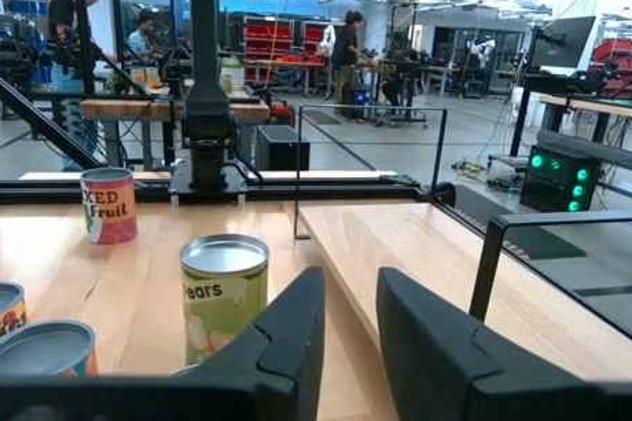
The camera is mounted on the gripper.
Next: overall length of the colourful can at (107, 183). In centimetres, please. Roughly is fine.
About 10 cm
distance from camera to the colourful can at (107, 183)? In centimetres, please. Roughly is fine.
About 54 cm
